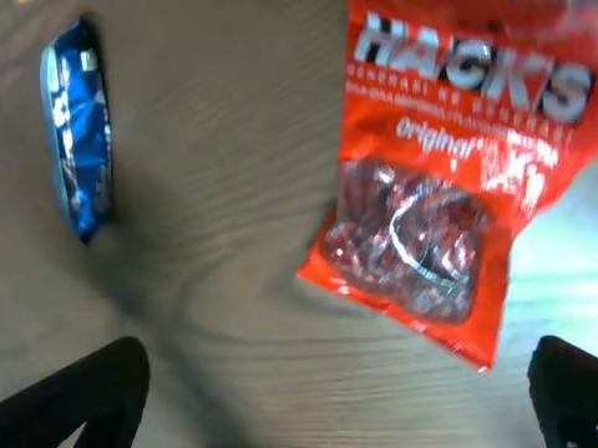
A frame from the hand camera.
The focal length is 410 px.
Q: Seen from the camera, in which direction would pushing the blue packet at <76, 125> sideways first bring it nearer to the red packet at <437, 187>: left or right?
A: right
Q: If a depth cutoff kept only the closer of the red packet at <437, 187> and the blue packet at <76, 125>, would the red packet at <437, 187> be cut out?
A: no
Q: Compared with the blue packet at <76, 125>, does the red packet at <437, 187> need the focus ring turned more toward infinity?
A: no
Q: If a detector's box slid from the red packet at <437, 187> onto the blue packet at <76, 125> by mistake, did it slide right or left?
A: left
